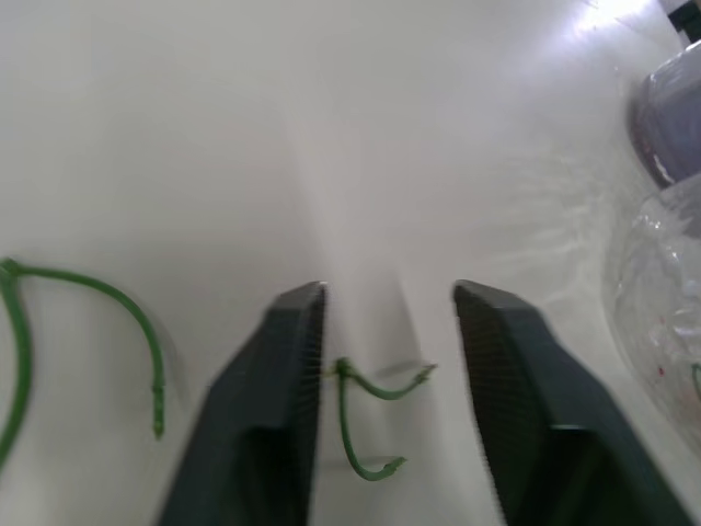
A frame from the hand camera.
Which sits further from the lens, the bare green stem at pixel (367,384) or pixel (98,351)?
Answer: The bare green stem at pixel (367,384)
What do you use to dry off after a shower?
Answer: A towel.
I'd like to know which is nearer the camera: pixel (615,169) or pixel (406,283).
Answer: Pixel (406,283)
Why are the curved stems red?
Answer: They're green, not red.
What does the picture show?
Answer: Dark gripper fingers are held over a pale surface with curved green stems on it and clear plastic containers at the right.
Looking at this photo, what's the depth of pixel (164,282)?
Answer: 0.096 metres
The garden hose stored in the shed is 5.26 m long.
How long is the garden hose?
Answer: The garden hose is 5.26 m long.
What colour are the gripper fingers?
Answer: The gripper fingers are black.
